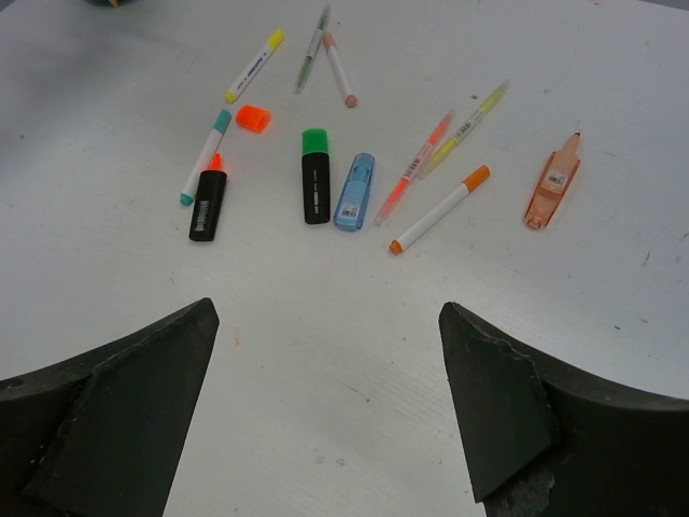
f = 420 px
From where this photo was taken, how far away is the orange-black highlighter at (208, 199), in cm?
41.1 cm
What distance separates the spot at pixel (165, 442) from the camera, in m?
0.109 m
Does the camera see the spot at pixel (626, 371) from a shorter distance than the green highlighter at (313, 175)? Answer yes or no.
yes
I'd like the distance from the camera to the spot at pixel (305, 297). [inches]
14.4 in
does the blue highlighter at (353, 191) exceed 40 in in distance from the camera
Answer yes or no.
no
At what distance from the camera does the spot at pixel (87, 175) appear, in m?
0.464 m
